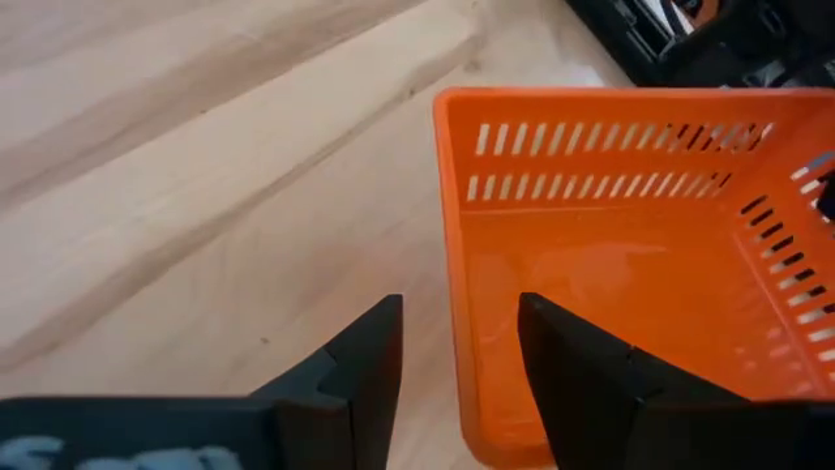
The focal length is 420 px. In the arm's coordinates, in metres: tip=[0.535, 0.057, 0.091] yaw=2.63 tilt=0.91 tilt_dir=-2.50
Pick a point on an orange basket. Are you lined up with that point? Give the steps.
Orange basket: at (630, 195)
Going straight down, the gripper lands at: (459, 309)
Error right in the image: about 0.104 m
Error up in the image: about 0.071 m
Image right, in the arm's axes = (cos(yaw), sin(yaw)) = (cos(2.63), sin(2.63)) = (-0.872, 0.490)
Image up, in the arm's axes = (-sin(yaw), cos(yaw)) = (-0.490, -0.872)
Move = error right * image right + error up * image up = 0.104 * (-0.872, 0.490) + 0.071 * (-0.490, -0.872) = (-0.125, -0.011) m
Target = tip + move = (0.535, 0.057) + (-0.125, -0.011) = (0.410, 0.046) m
Length of the move = sqrt((-0.125)^2 + (-0.011)^2) = 0.125 m
Lined up (within 0.02 m)? 0.125 >= 0.02, so no
